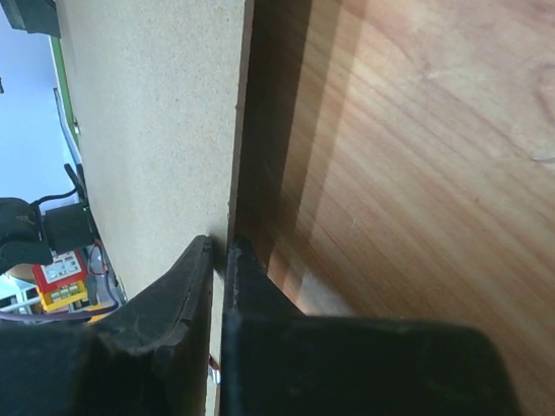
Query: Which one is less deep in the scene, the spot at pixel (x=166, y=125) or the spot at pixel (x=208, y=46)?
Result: The spot at pixel (x=208, y=46)
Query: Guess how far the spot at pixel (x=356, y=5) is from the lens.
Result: 9 centimeters
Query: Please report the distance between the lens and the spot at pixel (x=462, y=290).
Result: 9 centimeters
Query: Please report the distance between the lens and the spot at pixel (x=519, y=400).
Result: 8 centimeters
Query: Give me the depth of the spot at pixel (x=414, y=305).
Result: 10 centimeters
